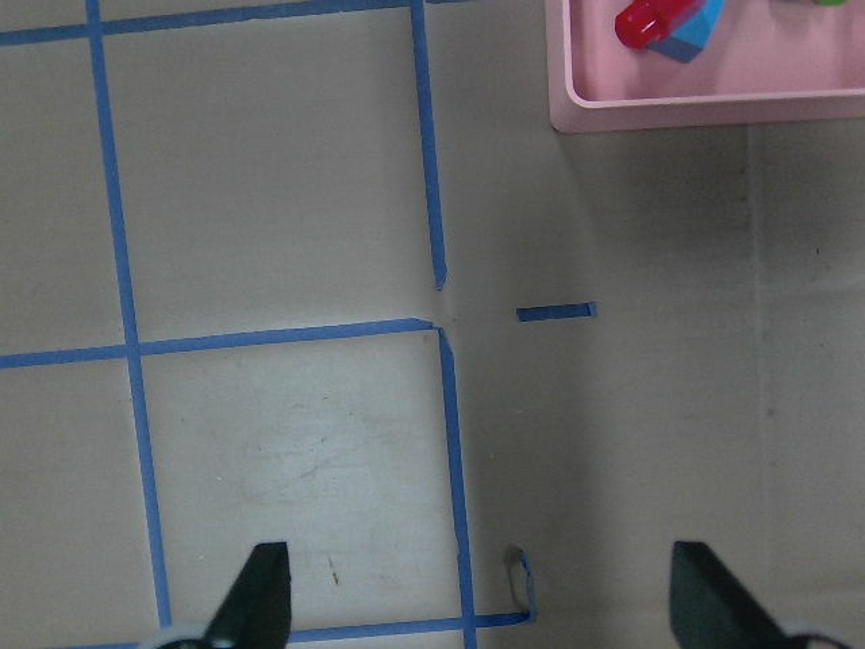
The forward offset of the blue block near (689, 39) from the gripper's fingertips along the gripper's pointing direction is 293 mm.
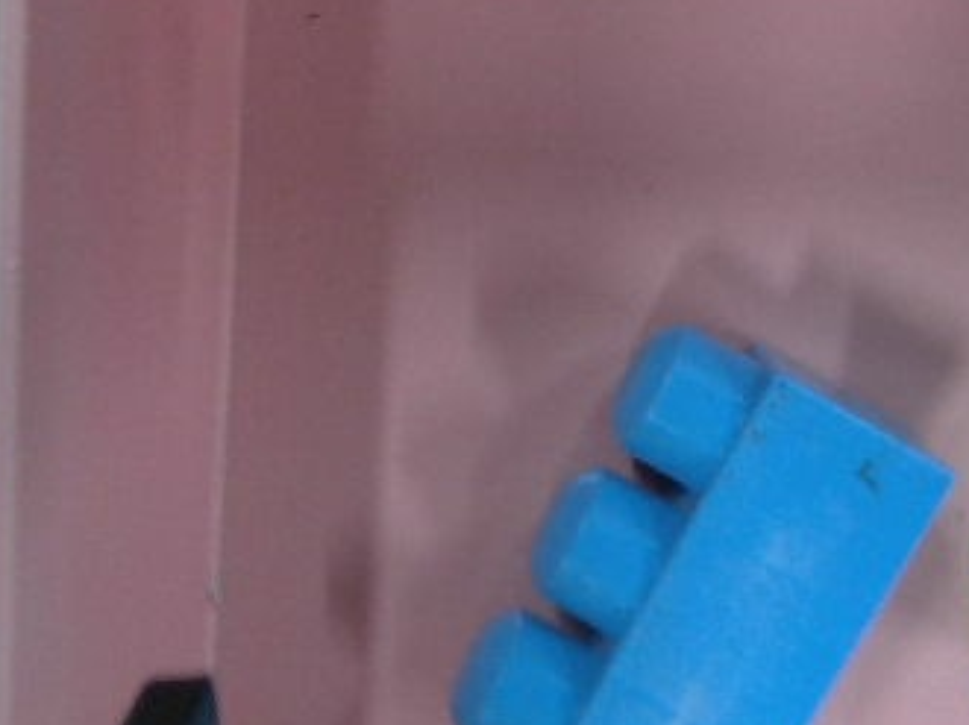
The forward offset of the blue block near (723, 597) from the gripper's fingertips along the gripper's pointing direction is 86 mm.
